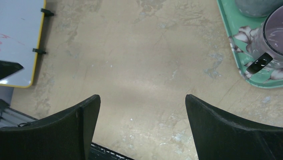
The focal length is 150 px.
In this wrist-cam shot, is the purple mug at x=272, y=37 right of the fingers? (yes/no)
Yes

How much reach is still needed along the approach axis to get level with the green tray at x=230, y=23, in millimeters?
214mm more.

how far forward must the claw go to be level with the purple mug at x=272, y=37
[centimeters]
Around 16cm to go.

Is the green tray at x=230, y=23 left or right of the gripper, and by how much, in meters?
Maybe 0.19m right.

